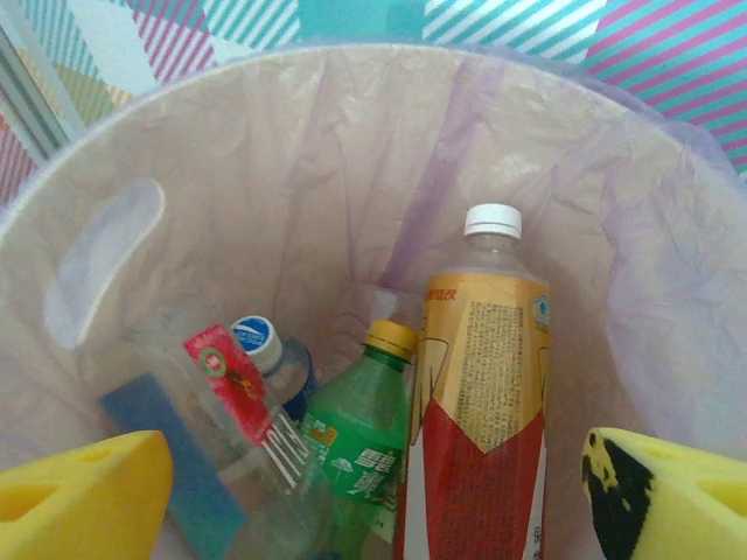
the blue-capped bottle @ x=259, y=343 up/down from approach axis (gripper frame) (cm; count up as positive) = -8.0
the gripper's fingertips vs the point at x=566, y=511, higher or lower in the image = higher
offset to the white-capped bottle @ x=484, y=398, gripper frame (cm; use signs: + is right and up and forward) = [5.0, -6.3, 9.1]
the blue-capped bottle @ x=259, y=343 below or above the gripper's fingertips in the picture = above
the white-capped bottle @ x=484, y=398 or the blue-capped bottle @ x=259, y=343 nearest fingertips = white-capped bottle
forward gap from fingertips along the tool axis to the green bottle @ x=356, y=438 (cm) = 10.5
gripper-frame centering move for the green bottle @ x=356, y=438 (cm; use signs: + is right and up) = [-0.8, -10.1]
